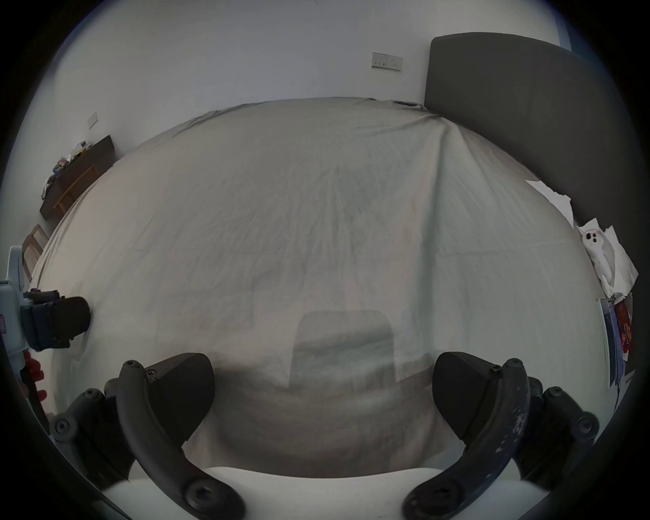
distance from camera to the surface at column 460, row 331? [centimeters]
About 8.4cm.

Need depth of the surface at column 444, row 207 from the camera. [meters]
Looks like 0.152m.

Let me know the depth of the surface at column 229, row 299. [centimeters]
Estimated at 9.9cm.

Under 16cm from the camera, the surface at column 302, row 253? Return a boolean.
True

